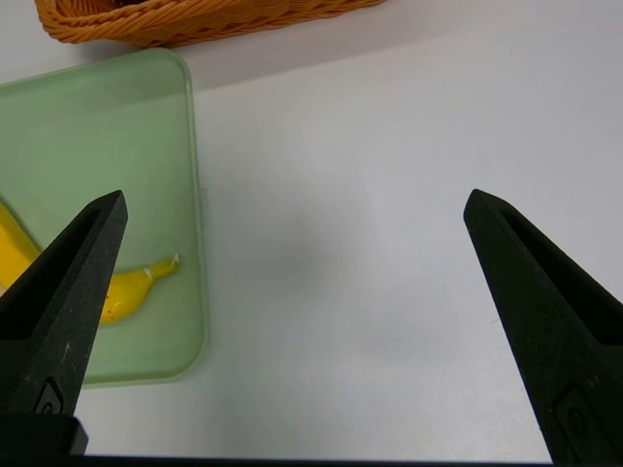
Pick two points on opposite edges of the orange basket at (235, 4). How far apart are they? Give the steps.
Actual span: about 23.3 cm
Edges: (37, 10), (350, 10)
Span in pixels = 350 - 37 = 313 px
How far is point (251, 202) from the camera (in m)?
0.34
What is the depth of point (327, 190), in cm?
33.0
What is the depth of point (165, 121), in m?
0.37
